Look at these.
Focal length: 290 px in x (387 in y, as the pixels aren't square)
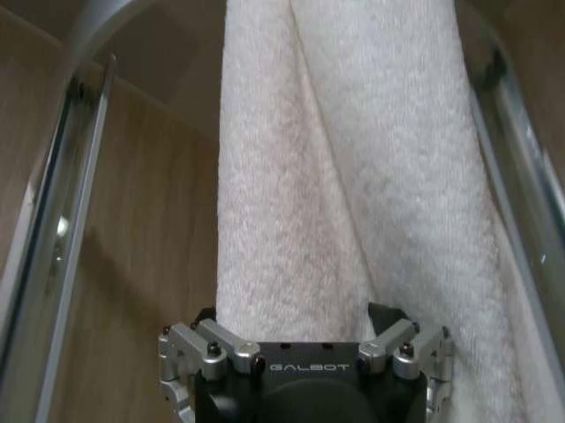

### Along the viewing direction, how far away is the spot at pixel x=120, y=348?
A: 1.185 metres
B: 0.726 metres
B

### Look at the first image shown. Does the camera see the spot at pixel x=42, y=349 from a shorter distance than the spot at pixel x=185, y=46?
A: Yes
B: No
A

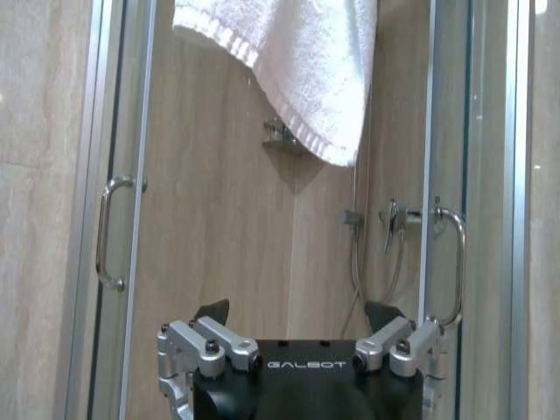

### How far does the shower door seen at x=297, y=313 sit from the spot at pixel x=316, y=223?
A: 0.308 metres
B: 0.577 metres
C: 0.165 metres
A

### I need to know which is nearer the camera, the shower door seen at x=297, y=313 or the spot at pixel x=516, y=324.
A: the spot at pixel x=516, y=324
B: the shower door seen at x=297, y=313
A

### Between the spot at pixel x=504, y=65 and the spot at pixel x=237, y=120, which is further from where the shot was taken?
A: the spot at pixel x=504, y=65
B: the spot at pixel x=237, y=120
B

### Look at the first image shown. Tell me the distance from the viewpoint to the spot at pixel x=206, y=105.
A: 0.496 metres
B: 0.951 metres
B

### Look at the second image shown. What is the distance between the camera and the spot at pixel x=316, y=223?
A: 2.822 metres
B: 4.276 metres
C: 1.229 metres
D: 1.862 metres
C

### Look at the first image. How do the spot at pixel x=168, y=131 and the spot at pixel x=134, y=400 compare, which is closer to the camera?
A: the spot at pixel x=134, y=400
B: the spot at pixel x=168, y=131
A

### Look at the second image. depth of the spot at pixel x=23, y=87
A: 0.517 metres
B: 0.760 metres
B

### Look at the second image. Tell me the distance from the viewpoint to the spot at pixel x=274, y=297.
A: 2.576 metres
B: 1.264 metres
B

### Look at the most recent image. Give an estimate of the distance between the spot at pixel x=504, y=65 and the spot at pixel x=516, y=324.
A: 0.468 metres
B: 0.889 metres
A

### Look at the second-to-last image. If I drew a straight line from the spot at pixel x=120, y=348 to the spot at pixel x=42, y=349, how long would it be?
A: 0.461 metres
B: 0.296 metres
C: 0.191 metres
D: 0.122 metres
A

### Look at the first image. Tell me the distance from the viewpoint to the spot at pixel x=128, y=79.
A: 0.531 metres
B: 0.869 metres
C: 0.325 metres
B

